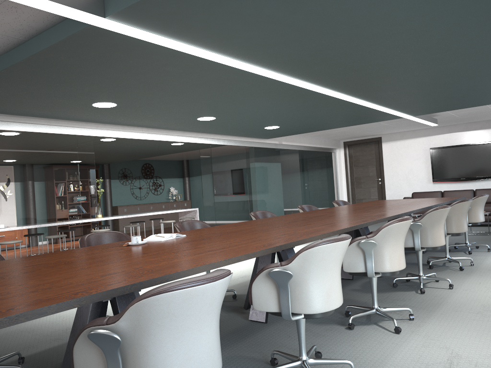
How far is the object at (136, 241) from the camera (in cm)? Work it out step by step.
Endpoints: (125, 243), (147, 242)
Physical size ≈ 14.6 cm
Apparent size = √((147 - 125)² + (243 - 242)²) = 22 px
Focal length ≈ 430 px
Depth = focal length × physical size / apparent size = 430 × 14.6 / 22 = 285.4 cm
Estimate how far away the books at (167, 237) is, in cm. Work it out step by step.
Endpoints: (146, 238), (185, 236)
Physical size ≈ 29.4 cm
Apparent size = √((185 - 146)² + (238 - 236)²) = 39 px
Depth = focal length × physical size / apparent size = 430 × 29.4 / 39 = 324.2 cm
